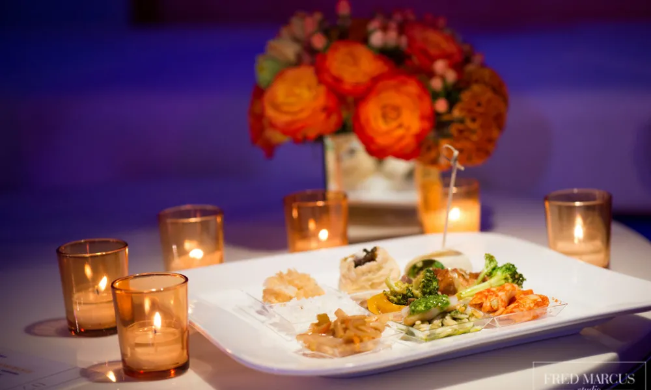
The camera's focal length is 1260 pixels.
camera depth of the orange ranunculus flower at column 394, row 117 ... 103.2 cm
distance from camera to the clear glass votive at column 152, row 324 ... 76.7 cm
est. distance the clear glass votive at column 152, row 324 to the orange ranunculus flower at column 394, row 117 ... 34.2 cm
